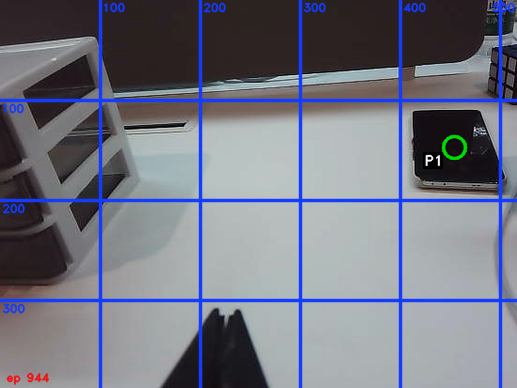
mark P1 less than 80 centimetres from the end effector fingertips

yes

